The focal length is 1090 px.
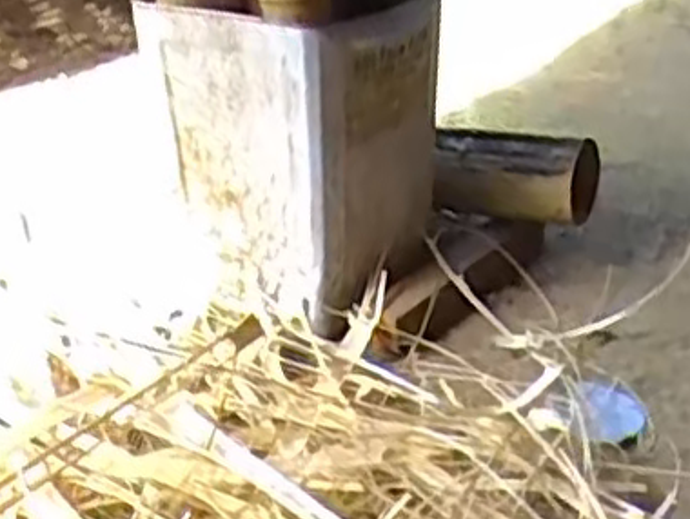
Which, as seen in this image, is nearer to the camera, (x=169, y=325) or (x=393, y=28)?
(x=393, y=28)

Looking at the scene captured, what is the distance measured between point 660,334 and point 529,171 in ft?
0.84

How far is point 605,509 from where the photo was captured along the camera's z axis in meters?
0.94

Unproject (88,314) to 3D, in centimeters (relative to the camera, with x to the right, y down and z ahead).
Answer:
(-32.1, 6.9, 135.1)

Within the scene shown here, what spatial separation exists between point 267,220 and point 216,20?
23.5 cm

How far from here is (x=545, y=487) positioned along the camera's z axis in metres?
0.96

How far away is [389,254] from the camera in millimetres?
1261

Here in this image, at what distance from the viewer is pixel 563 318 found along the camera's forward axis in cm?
133.1

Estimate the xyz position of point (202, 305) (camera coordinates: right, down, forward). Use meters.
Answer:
(-0.173, 0.056, 1.321)

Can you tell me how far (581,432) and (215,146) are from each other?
1.657 ft

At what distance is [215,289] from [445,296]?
0.904ft

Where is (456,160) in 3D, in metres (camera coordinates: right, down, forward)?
(0.141, -0.125, 1.397)

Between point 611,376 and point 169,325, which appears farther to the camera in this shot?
point 169,325

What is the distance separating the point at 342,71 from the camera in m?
1.12

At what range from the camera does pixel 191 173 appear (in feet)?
4.16

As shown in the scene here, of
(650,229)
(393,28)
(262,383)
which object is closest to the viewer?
(262,383)

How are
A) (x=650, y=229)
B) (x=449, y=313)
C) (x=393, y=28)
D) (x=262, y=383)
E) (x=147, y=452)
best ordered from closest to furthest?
(x=147, y=452) → (x=262, y=383) → (x=393, y=28) → (x=449, y=313) → (x=650, y=229)

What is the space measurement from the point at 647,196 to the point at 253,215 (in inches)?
24.51

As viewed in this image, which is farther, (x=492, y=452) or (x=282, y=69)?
(x=282, y=69)

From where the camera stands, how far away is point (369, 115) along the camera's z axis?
3.755ft

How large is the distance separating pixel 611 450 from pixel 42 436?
528mm

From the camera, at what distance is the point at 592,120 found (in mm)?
1955

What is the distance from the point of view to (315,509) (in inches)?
34.11
